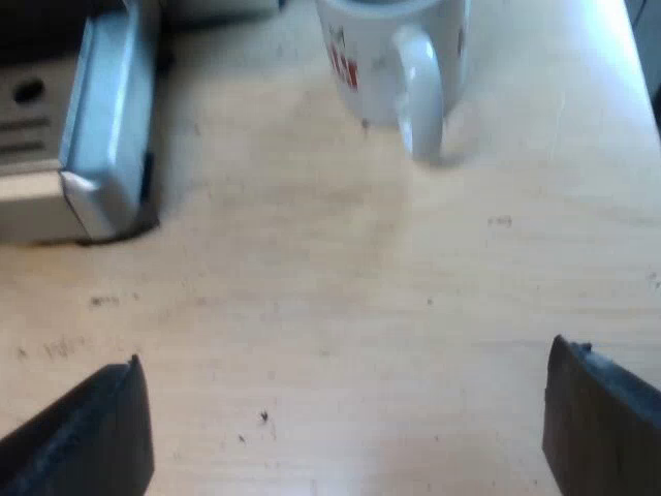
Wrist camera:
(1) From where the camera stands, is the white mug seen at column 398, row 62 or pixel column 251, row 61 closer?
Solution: the white mug seen at column 398, row 62
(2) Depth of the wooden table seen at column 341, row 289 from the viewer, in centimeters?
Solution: 35 centimeters
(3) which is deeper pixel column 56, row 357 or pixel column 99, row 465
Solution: pixel column 56, row 357
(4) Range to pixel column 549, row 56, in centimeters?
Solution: 40 centimeters
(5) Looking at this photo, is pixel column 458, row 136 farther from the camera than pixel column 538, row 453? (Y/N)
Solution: Y
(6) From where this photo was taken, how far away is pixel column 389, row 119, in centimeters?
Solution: 39 centimeters
